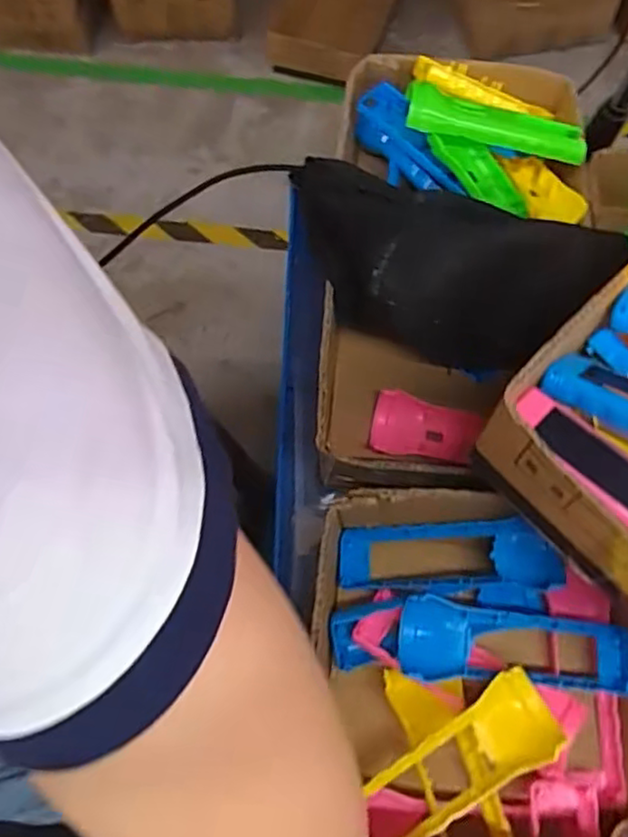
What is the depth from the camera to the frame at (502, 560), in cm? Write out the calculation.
Edges: (338, 553), (559, 553)
Physical size across the line of sight ≈ 15.7 cm
Apparent size = 559 − 338 = 221 px
Focal length ≈ 650 px
Distance = focal length × physical size / apparent size = 650 × 15.7 / 221 = 46.2 cm
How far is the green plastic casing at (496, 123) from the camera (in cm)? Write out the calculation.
Edges: (407, 102), (586, 153)
Physical size across the line of sight ≈ 16.1 cm
Apparent size = √((586 − 407)² + (153 − 102)²) = 186 px
Distance = focal length × physical size / apparent size = 650 × 16.1 / 186 = 56.3 cm
